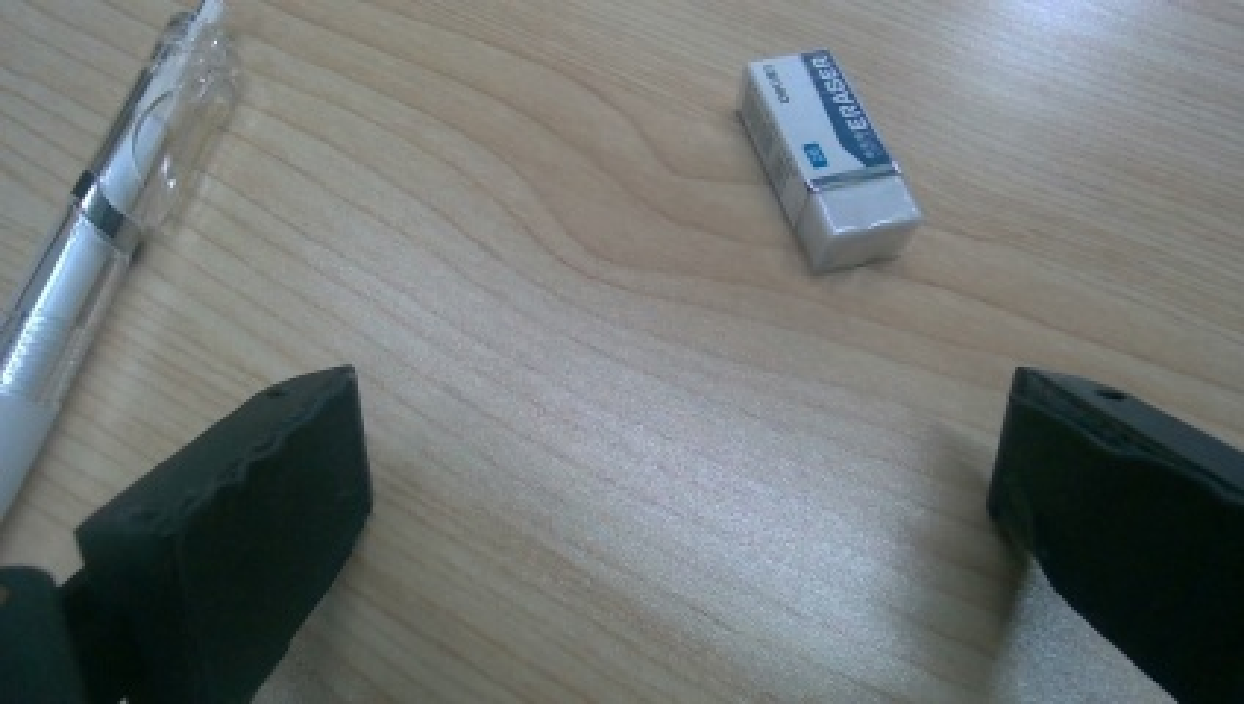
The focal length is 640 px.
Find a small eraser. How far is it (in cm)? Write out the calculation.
Position in the image: (831, 168)
Opposite edges: (773, 184), (876, 133)
Apparent size = sqrt((876 - 773)**2 + (184 - 133)**2) = 115 px
Actual size ~ 2.0 cm
Depth = focal length * actual size / apparent size = 640 * 2.0 / 115 = 11.1 cm
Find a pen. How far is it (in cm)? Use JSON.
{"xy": [180, 104], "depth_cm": 12.6}
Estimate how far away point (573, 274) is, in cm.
11.5
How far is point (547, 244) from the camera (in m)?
0.12
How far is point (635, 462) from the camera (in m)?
0.10
